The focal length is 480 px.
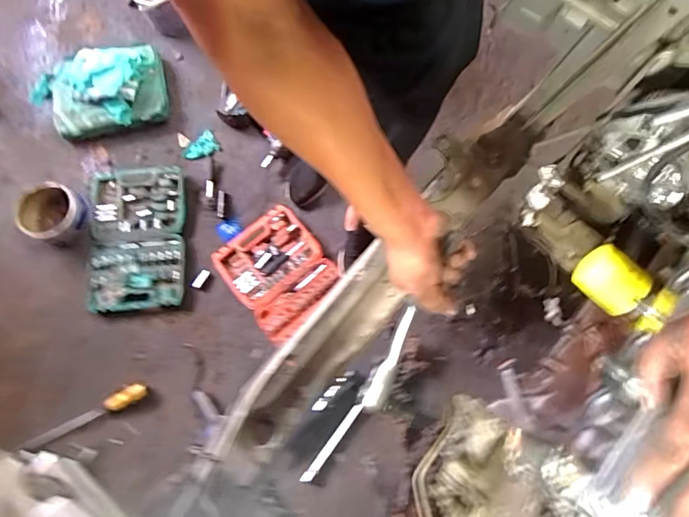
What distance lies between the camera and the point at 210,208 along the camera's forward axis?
1.381 meters

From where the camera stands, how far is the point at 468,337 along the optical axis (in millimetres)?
1315

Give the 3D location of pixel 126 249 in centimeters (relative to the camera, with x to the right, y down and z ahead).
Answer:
(-59.4, -3.1, 135.1)

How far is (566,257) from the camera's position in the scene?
0.841 m

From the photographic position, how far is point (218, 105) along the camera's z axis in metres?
1.452

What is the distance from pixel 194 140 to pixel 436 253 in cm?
111.9

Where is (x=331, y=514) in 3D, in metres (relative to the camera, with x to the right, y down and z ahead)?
(-0.027, 0.576, 1.171)

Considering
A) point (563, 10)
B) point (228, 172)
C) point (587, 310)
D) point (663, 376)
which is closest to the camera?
point (663, 376)

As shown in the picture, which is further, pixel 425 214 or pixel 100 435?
pixel 100 435

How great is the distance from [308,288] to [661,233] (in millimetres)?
861

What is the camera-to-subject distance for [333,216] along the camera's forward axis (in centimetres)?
136.1

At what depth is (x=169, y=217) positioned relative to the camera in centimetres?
137.2

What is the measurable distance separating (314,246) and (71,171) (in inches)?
31.60

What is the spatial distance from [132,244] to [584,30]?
120.2 cm

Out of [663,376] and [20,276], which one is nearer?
[663,376]

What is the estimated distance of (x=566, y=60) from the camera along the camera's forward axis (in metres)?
0.665

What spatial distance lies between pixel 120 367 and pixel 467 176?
99.2 centimetres

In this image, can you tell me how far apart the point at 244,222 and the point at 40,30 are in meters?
0.974

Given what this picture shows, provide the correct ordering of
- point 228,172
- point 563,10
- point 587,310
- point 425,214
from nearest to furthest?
point 425,214, point 563,10, point 587,310, point 228,172

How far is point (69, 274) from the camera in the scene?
1.419 metres

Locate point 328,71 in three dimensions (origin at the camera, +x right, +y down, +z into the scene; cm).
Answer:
(-1.4, -16.8, 41.6)

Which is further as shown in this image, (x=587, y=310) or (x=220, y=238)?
(x=220, y=238)

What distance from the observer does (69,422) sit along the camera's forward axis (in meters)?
1.233
